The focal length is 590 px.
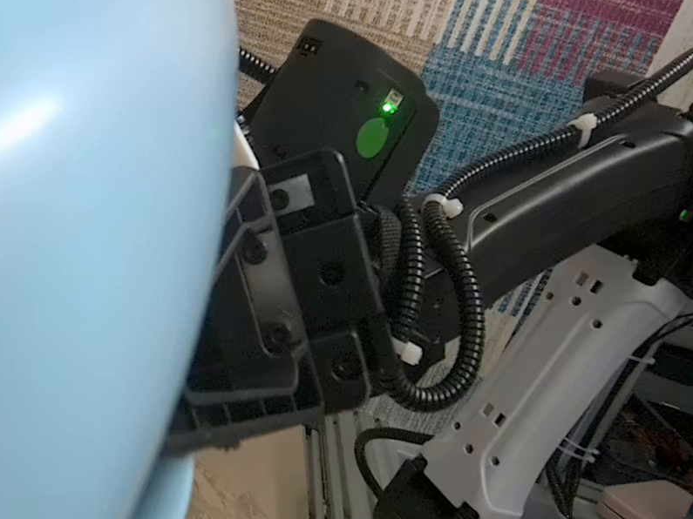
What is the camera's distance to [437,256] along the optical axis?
0.997ft

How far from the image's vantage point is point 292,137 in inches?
9.30

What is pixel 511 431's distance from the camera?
454mm

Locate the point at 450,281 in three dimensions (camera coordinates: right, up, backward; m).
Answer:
(0.044, -0.009, -0.304)

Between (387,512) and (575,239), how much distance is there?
0.24m

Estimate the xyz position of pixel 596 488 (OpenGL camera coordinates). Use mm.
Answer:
(303, -278, -894)

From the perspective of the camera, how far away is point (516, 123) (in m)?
0.73

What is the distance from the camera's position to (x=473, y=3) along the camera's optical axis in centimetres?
67.6

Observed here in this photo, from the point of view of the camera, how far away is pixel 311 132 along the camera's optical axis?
0.23 m

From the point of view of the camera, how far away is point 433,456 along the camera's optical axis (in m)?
0.47

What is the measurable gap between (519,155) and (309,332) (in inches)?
9.15

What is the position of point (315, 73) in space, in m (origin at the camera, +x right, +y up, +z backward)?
(-0.014, 0.069, -0.236)

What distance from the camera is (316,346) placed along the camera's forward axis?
6.72 inches

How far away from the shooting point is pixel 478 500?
45.3 cm
